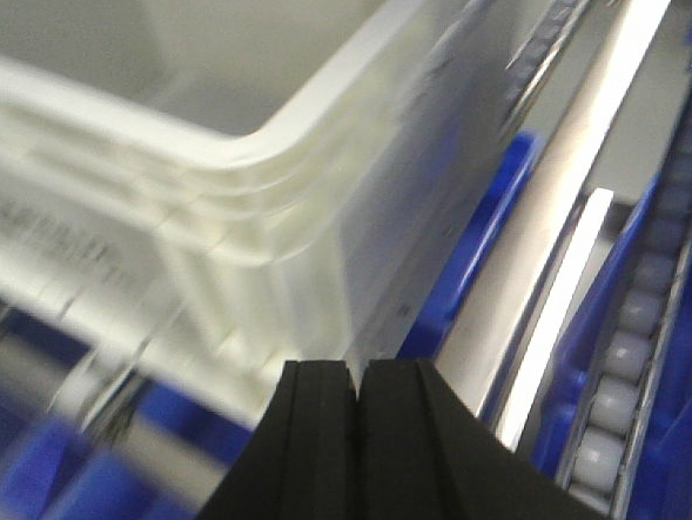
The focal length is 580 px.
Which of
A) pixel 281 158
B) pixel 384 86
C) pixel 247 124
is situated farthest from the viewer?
pixel 247 124

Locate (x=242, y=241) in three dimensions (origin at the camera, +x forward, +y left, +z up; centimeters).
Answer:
(22.1, 3.9, 0.7)

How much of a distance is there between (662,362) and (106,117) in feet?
1.250

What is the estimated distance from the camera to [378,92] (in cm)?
23.0

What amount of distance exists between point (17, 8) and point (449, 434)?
20.23 inches

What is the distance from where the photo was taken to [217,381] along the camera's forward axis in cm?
35.9

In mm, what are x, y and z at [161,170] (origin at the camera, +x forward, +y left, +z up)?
(201, 63, 31)

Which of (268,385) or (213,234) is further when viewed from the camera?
(268,385)

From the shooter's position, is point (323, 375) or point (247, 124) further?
point (247, 124)

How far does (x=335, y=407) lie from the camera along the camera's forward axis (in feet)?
0.321

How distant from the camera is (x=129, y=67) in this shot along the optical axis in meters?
0.559

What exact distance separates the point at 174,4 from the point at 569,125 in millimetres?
366

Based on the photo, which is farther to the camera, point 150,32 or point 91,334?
point 150,32

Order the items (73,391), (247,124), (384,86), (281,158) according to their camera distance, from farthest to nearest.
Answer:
(247,124) > (73,391) > (384,86) > (281,158)

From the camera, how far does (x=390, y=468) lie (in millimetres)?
84

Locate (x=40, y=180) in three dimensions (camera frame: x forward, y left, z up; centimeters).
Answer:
(26.6, 13.7, 3.6)

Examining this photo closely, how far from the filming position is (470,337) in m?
0.388

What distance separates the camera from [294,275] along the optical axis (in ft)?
0.791

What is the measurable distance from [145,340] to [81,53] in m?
0.293

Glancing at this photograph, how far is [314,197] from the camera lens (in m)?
0.218

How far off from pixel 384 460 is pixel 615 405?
351mm

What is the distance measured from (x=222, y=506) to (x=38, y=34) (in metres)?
0.521

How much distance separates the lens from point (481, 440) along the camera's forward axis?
0.281 ft
